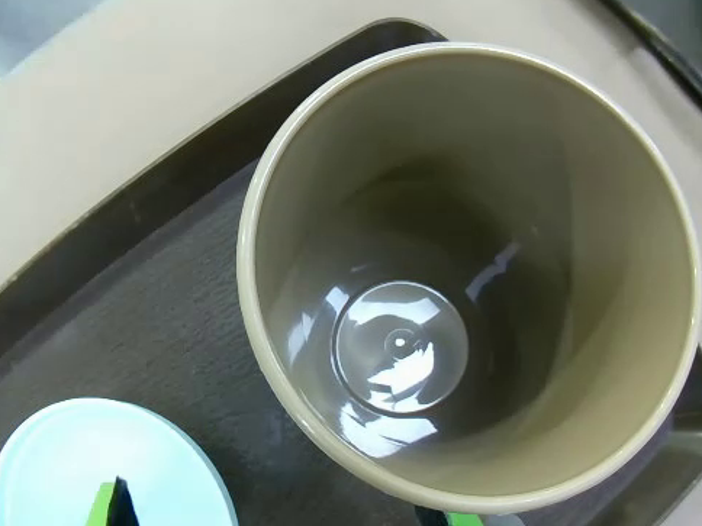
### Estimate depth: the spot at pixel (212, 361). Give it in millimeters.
about 241 millimeters

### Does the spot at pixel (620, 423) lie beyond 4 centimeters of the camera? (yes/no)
yes

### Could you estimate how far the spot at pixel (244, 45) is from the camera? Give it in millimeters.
about 291 millimeters

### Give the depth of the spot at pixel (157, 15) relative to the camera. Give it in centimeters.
about 30.0 centimeters

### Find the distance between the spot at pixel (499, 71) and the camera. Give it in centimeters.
about 10.2 centimeters

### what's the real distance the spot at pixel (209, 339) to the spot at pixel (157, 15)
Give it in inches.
about 8.4 inches

